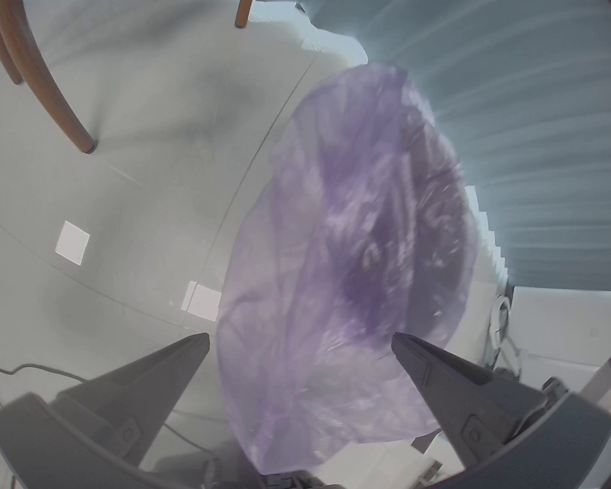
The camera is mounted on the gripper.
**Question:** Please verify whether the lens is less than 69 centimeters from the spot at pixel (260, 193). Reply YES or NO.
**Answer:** YES

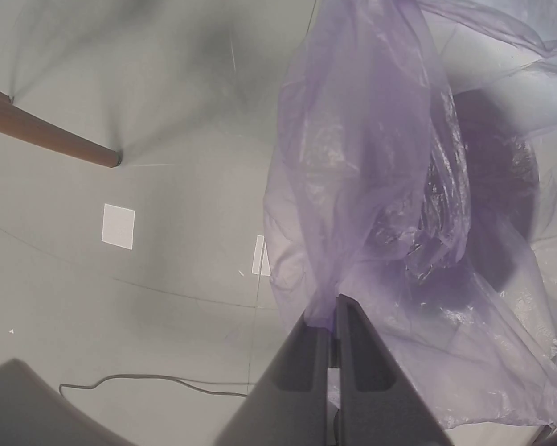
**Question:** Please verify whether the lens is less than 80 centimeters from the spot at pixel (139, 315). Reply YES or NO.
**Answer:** YES

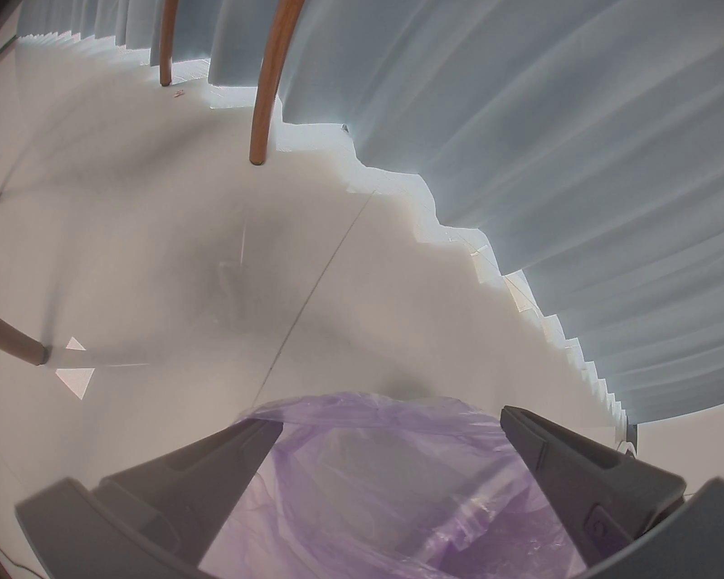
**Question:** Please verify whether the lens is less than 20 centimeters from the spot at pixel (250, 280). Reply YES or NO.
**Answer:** NO

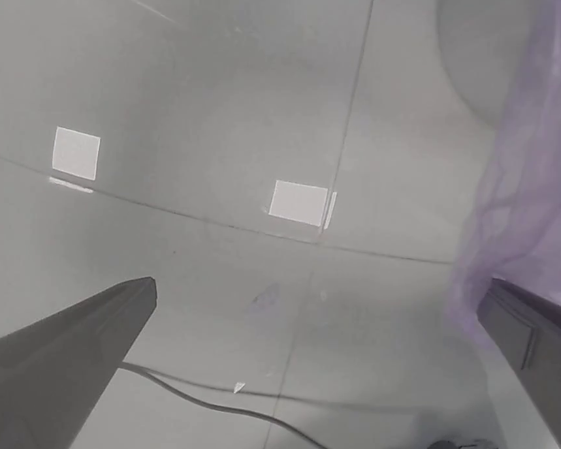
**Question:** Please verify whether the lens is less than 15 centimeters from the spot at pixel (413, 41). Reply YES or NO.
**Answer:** NO

